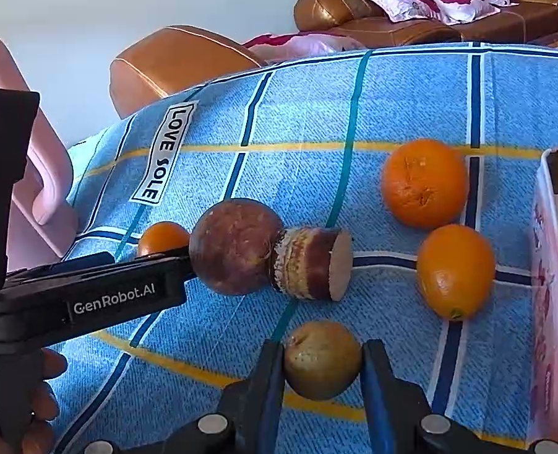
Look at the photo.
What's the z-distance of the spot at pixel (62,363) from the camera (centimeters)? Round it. 16
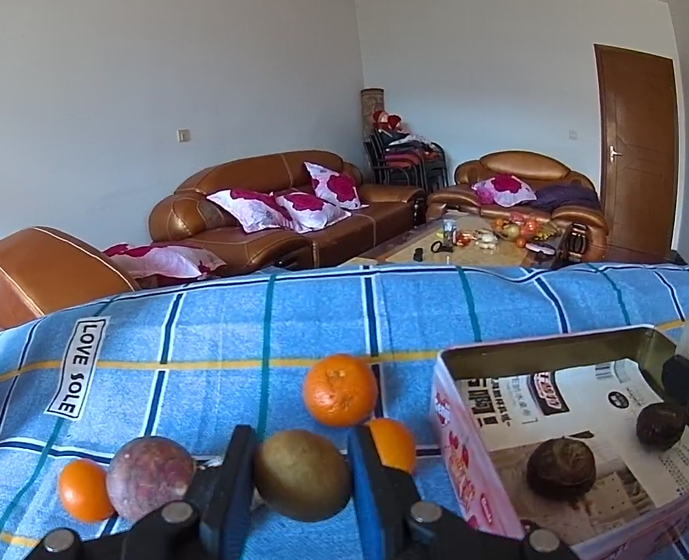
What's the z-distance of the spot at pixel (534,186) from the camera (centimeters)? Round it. 330
